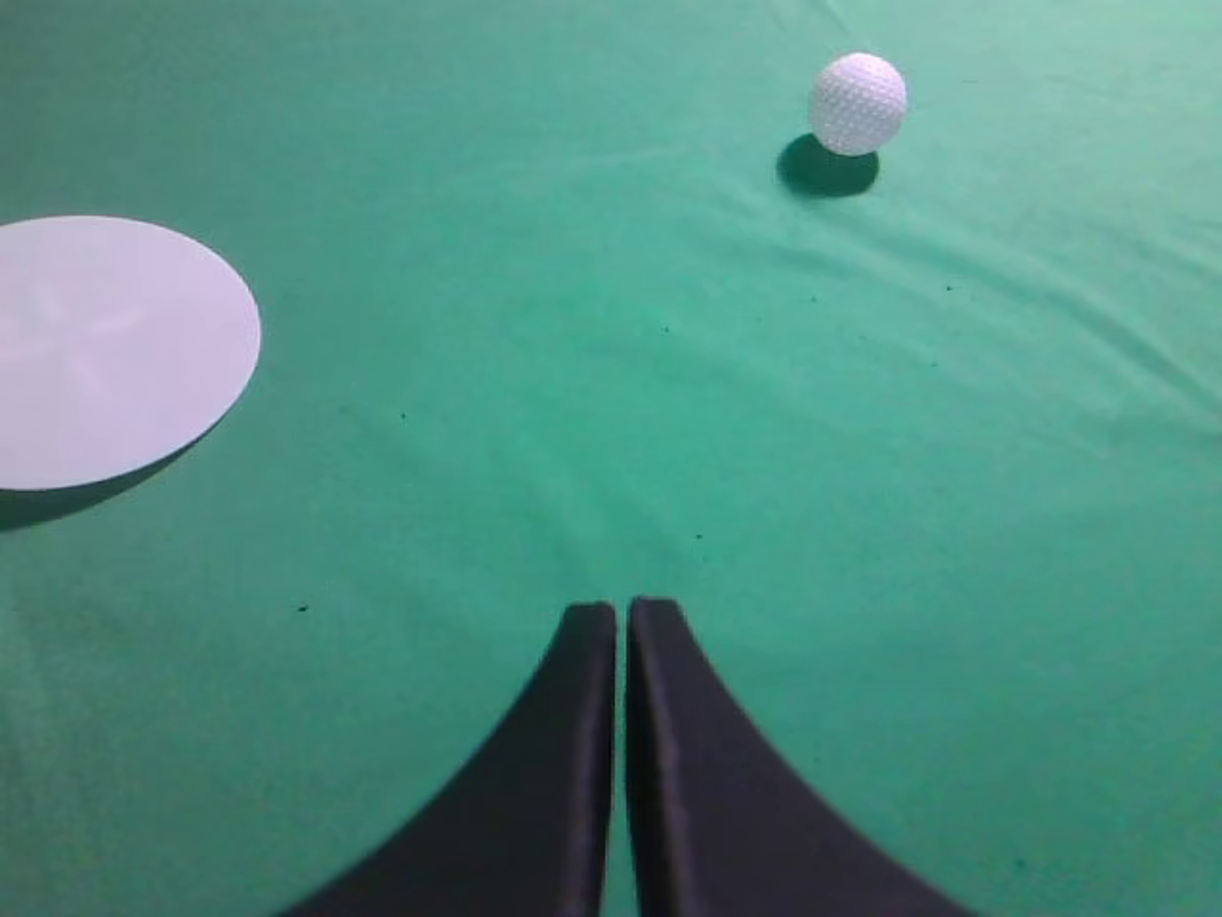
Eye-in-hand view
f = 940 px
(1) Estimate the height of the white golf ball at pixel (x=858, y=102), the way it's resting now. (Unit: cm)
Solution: 3.8 cm
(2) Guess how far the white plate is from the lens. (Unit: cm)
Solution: 31.5 cm
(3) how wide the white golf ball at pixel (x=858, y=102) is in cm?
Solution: 3.6 cm
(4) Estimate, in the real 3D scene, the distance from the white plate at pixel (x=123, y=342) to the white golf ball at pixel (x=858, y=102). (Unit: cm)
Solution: 28.7 cm
